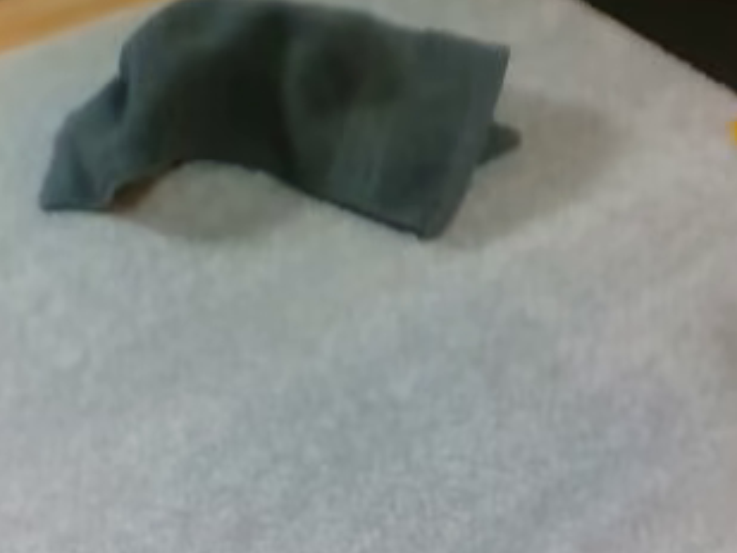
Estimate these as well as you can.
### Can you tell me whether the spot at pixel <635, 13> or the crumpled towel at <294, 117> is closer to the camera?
The crumpled towel at <294, 117>.

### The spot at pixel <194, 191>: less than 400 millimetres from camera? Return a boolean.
False

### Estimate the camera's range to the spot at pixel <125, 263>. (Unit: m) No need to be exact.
0.64 metres.

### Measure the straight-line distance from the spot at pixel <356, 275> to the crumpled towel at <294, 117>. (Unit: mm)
88 millimetres.

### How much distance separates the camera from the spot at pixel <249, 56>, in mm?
675 millimetres.

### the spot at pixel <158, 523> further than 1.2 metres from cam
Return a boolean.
False

